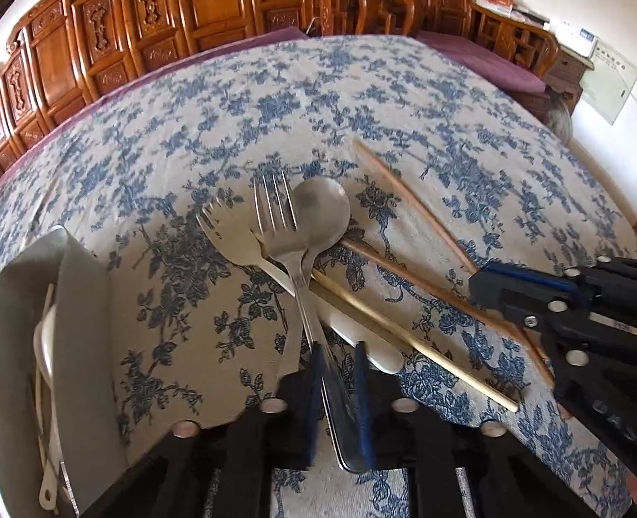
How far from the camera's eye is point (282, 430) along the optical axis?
0.227 feet

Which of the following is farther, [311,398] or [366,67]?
[366,67]

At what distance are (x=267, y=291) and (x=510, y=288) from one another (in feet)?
0.426

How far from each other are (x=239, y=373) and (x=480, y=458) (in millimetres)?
123

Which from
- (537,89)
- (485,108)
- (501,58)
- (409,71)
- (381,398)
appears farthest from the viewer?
(501,58)

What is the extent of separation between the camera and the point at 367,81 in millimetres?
316

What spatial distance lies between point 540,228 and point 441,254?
108mm

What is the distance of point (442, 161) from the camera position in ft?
0.738

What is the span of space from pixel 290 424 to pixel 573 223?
0.943 ft

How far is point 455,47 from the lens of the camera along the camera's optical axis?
2.371 ft

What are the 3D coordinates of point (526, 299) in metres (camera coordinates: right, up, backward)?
(0.088, -0.016, -0.098)

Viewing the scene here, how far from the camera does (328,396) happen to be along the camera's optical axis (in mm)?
128

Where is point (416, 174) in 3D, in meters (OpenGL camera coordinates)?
(0.078, 0.069, -0.214)

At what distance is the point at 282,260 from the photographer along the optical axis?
170 millimetres

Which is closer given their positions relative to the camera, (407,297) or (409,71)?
(407,297)

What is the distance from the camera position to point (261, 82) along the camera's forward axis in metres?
0.324

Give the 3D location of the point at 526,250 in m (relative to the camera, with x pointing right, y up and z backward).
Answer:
(0.155, 0.009, -0.174)

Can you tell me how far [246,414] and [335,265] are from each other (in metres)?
0.114

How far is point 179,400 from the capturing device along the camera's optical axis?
0.434 feet

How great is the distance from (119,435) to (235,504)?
0.140m

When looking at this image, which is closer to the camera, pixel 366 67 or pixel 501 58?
pixel 366 67

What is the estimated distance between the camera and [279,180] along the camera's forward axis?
21.4 cm

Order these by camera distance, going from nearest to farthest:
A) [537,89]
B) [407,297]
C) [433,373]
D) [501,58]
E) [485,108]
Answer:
1. [433,373]
2. [407,297]
3. [485,108]
4. [537,89]
5. [501,58]
